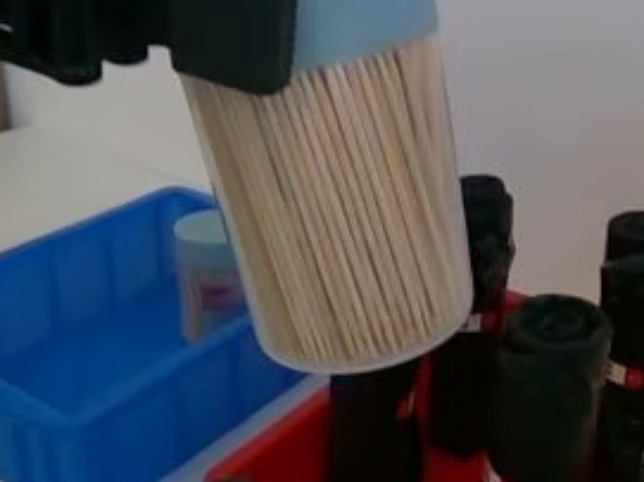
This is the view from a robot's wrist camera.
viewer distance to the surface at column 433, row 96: 17cm
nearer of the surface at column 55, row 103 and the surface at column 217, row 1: the surface at column 217, row 1
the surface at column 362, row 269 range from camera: 17cm
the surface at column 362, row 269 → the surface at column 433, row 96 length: 3cm
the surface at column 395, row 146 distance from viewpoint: 16cm
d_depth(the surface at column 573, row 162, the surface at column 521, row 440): 25cm
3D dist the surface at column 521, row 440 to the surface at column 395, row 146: 22cm
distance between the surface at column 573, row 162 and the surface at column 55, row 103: 56cm
